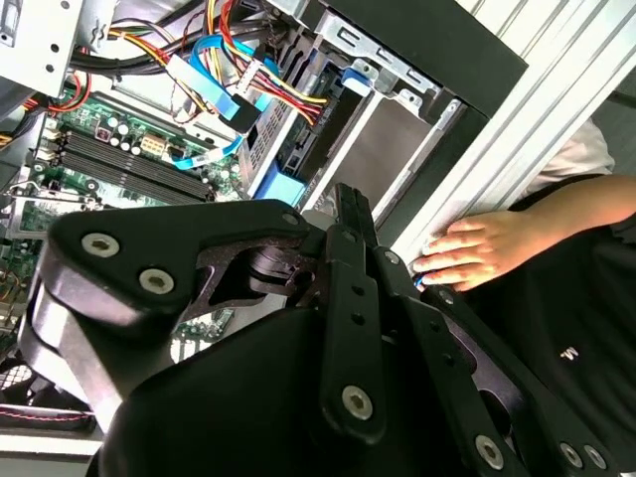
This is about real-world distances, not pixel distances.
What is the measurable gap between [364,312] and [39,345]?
0.219 feet

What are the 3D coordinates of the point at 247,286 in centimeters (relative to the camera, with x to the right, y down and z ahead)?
(-2.0, 1.4, 11.2)

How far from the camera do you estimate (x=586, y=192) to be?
560 mm

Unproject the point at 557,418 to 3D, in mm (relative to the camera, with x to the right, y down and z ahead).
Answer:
(54, 41, 88)

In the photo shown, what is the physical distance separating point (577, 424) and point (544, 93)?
0.449 metres

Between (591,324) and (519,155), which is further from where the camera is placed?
(591,324)

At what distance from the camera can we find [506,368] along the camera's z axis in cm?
10.0

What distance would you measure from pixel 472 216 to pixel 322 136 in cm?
33.0

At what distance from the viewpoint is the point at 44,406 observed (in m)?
0.334

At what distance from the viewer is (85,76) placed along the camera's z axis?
0.307m

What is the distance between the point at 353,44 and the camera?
204 millimetres

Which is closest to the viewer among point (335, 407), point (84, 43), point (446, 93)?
point (335, 407)

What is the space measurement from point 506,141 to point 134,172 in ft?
1.346

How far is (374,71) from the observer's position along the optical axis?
0.225 metres

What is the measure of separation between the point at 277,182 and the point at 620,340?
0.586 metres

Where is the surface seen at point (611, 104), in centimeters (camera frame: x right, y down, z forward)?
(103.9, -46.5, 137.1)

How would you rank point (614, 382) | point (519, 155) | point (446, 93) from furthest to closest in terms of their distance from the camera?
point (614, 382) → point (519, 155) → point (446, 93)

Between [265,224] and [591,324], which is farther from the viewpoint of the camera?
[591,324]

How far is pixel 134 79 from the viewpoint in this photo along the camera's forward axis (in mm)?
335

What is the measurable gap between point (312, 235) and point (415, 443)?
0.070 metres

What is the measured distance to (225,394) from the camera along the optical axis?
6.4 cm

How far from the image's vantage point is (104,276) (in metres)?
0.066

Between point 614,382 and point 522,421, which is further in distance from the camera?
point 614,382
